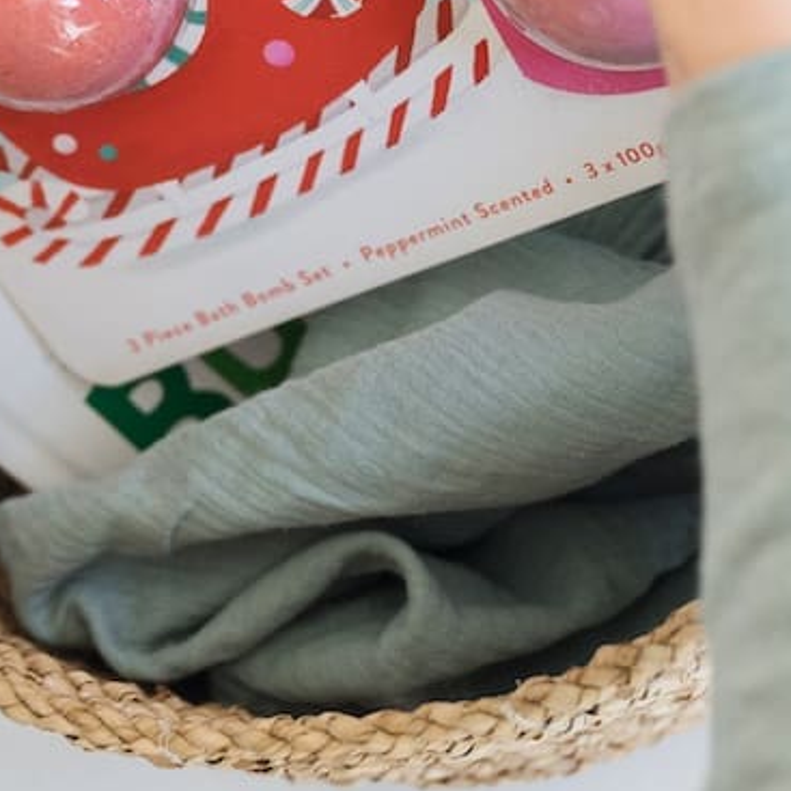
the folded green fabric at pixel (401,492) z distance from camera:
760 mm
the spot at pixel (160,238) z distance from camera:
811 mm
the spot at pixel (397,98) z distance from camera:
773 mm
